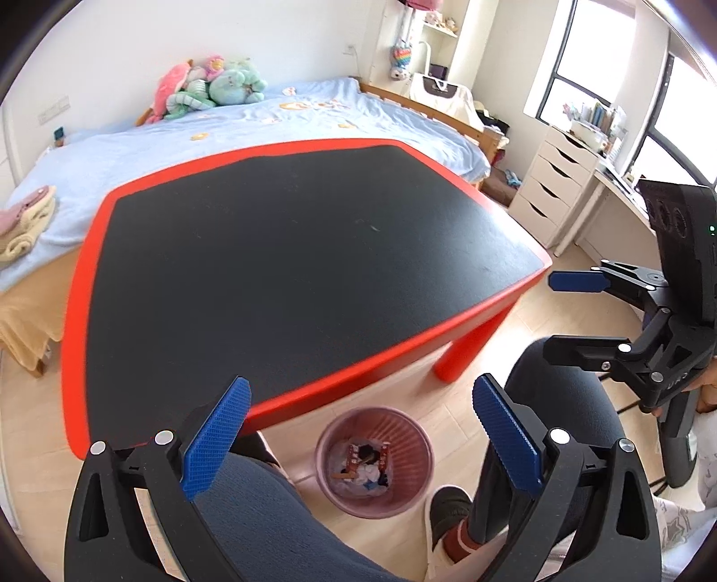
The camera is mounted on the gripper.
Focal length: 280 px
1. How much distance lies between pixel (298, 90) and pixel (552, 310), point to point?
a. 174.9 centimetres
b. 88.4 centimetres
a. 174.9 centimetres
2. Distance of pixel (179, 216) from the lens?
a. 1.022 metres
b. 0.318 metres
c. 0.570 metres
b. 0.318 metres
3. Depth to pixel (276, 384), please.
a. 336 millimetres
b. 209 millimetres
b. 209 millimetres
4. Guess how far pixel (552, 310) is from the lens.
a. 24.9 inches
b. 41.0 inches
b. 41.0 inches
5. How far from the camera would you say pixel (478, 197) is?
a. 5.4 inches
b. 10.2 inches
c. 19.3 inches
c. 19.3 inches
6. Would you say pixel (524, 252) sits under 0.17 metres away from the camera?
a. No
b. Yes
a. No
